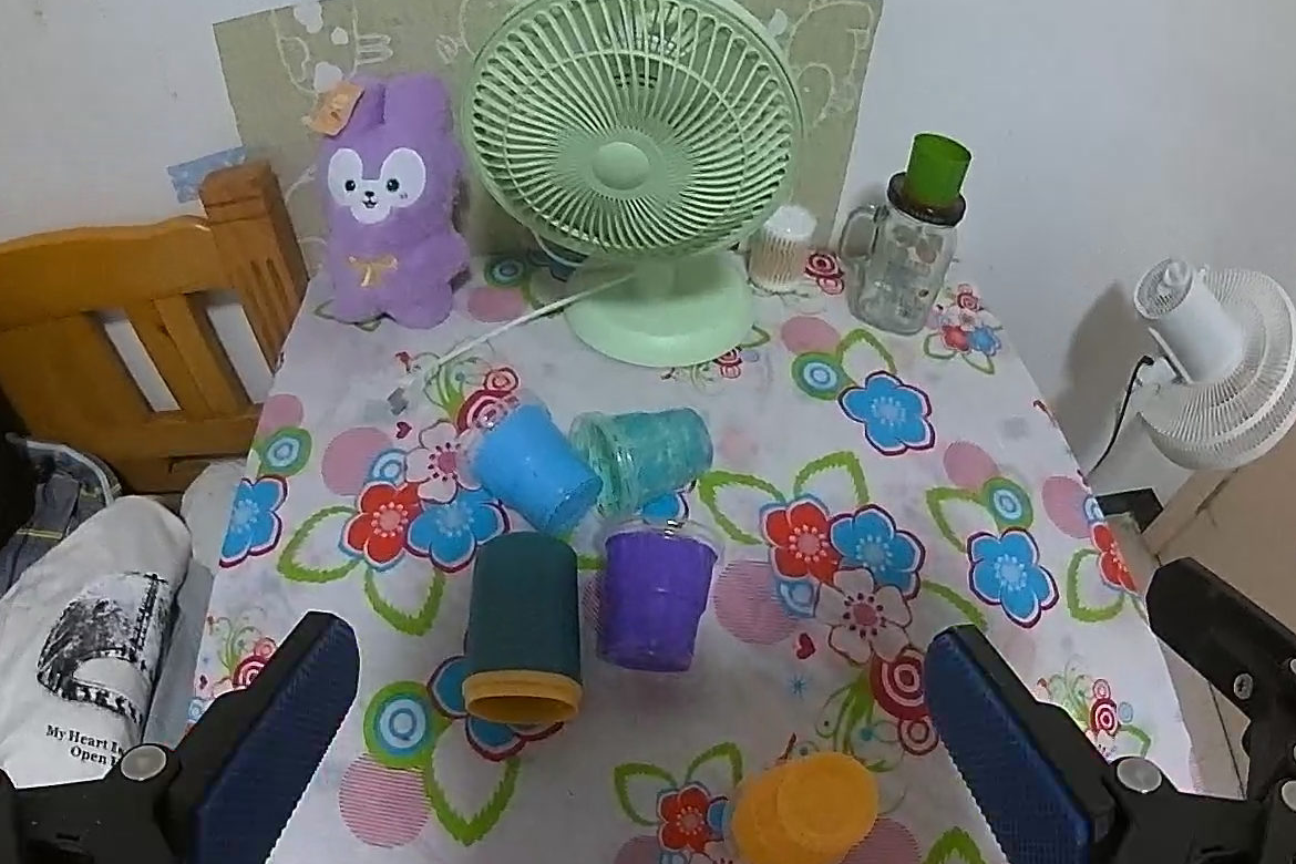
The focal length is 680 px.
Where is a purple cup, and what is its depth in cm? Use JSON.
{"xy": [657, 573], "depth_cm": 38.1}
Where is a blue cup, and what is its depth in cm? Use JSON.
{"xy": [521, 458], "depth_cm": 43.8}
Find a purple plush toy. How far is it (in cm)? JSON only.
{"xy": [398, 253], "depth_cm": 54.3}
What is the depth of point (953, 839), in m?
0.326
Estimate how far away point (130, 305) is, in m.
0.596
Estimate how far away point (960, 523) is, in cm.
47.9
